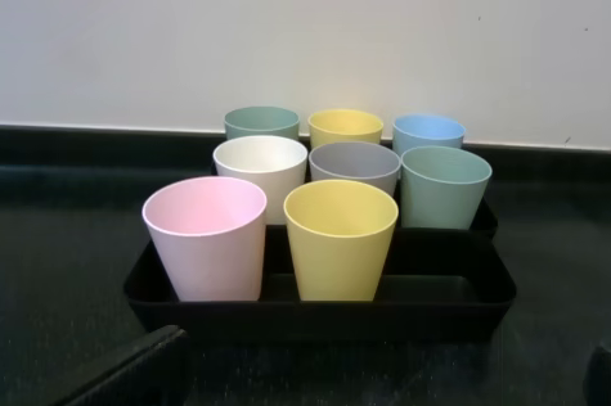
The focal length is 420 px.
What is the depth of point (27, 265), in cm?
34.1
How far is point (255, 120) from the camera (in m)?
0.439
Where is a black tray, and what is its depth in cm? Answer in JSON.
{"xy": [434, 282], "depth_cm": 35.4}
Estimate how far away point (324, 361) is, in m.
0.281
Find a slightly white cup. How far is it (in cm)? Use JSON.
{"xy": [263, 159], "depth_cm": 36.5}
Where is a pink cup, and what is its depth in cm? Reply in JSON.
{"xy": [202, 213], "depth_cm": 29.0}
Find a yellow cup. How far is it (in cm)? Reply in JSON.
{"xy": [342, 212], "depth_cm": 30.6}
